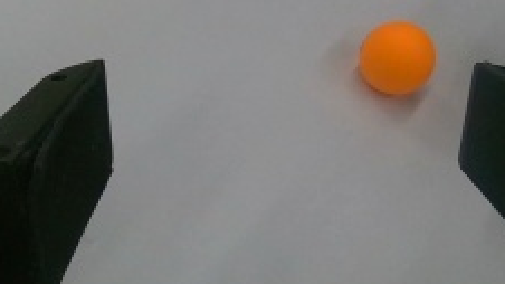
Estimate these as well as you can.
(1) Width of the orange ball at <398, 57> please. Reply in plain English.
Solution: The orange ball at <398, 57> has a width of 3.8 cm.
